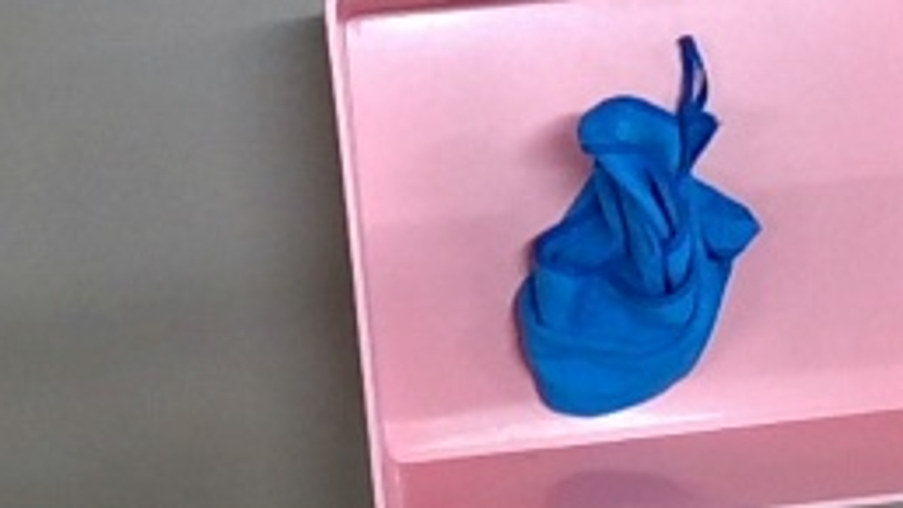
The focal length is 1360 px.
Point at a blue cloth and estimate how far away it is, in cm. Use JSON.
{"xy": [621, 299], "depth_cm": 62.5}
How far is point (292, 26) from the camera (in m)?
0.622
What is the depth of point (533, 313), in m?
0.636
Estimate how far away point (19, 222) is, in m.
0.632
